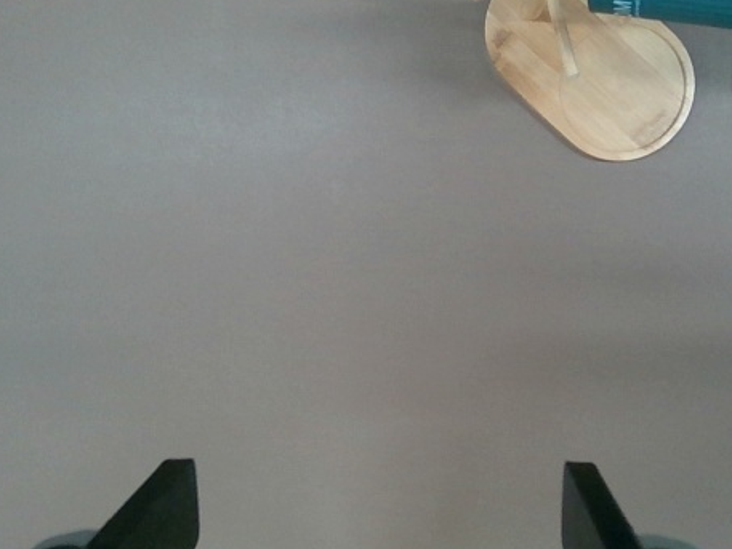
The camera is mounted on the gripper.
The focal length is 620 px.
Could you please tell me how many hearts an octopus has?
Three hearts
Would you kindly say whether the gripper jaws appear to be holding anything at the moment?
No, they appear empty
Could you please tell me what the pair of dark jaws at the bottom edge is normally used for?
They are normally used for gripping and holding objects.
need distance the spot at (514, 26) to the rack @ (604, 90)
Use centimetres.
10.5cm.
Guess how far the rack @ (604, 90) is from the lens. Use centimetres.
57.1cm.
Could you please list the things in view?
Wooden stand, teal object with lettering, gripper jaws, grey surface
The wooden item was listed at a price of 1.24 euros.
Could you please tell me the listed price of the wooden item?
The listed price was 1.24 euros.
